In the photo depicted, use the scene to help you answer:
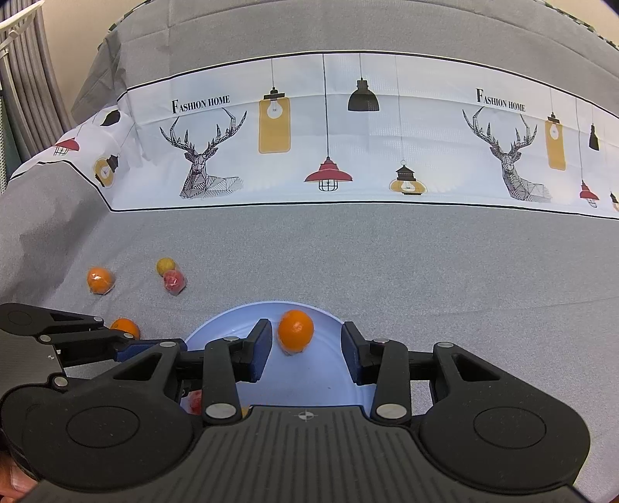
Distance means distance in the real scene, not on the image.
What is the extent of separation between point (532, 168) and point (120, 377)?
2.236 ft

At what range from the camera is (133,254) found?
400mm

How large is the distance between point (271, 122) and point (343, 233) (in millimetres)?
274

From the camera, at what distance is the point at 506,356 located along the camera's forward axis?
0.24m

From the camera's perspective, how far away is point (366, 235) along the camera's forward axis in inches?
15.47

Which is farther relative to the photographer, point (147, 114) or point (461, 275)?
point (147, 114)

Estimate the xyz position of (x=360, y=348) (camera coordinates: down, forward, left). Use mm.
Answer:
(33, 102, -19)

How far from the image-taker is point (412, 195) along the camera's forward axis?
17.65 inches

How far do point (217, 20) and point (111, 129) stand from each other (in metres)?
0.33

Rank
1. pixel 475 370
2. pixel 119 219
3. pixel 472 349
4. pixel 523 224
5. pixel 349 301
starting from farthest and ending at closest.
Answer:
pixel 119 219, pixel 523 224, pixel 349 301, pixel 472 349, pixel 475 370

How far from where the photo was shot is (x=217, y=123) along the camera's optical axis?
51.8 cm

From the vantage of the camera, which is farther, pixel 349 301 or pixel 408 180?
pixel 408 180

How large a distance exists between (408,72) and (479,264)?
37.2 cm

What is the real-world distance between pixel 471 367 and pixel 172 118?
64.2 cm

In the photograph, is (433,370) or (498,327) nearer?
(433,370)

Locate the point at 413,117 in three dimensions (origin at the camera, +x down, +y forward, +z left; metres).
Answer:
(-0.262, 0.465, -0.196)

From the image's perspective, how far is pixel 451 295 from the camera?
0.31 meters

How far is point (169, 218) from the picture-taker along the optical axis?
459 millimetres

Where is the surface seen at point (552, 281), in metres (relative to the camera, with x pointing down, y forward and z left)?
(0.031, 0.297, -0.342)

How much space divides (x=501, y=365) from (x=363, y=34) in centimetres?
56.7

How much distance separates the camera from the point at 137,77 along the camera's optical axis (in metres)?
0.46

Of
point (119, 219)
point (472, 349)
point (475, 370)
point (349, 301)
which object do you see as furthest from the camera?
point (119, 219)

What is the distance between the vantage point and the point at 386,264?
1.153ft
